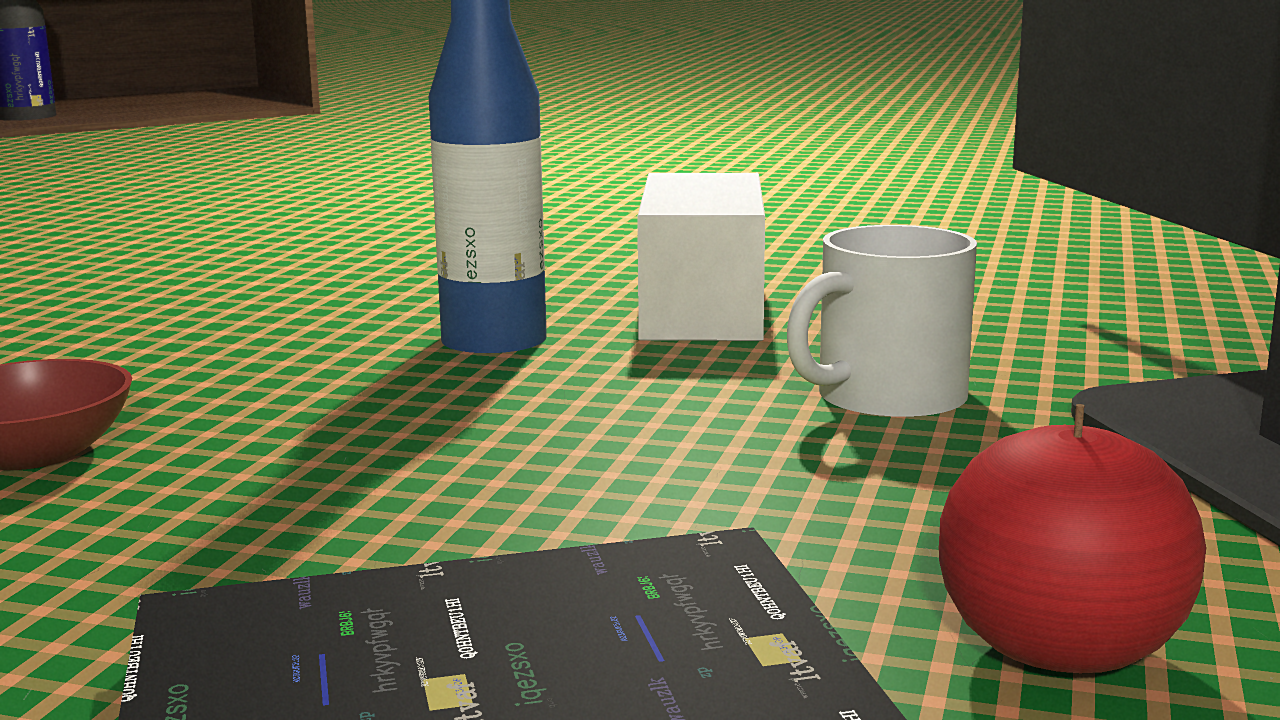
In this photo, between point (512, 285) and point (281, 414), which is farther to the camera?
point (512, 285)

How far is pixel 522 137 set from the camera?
0.790 m

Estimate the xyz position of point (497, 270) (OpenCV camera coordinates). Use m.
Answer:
(-0.077, -0.049, 0.802)

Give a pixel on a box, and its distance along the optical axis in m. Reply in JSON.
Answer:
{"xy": [701, 257], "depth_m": 0.819}

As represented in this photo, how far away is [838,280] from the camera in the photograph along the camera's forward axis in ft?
2.271

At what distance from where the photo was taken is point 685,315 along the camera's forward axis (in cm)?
83.0

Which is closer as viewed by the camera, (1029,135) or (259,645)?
(259,645)

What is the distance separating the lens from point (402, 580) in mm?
496

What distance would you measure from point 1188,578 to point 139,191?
3.488 feet

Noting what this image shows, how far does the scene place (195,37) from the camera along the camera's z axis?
1.919 m

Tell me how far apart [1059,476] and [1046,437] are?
22 mm

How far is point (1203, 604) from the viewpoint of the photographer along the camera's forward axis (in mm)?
517

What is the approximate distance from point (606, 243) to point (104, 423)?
48.4cm

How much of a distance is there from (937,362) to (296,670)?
14.61 inches

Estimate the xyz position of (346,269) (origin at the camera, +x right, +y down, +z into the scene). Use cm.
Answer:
(-20.0, -6.2, 100.7)

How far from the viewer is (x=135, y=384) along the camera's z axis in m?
0.768

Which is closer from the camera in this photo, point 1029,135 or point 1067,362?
point 1067,362

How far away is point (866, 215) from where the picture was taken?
3.812 feet
